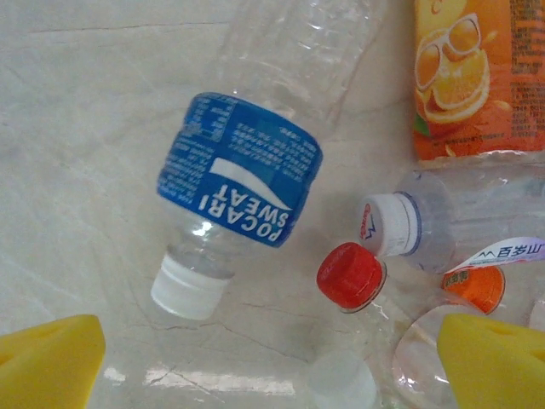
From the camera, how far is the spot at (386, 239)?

15.8 centimeters.

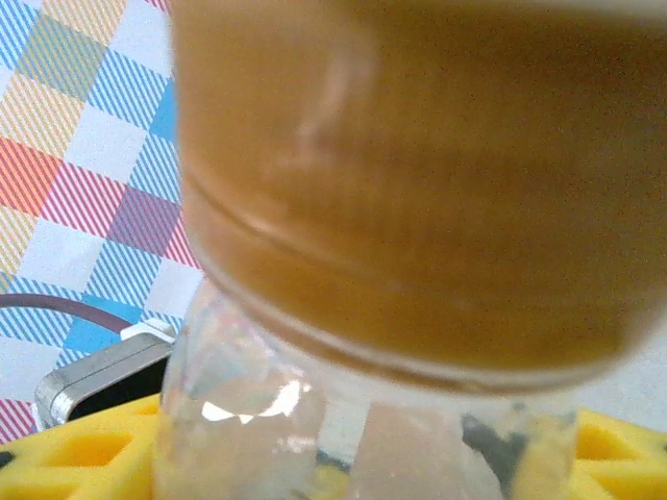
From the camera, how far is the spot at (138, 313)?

64.0 centimeters.

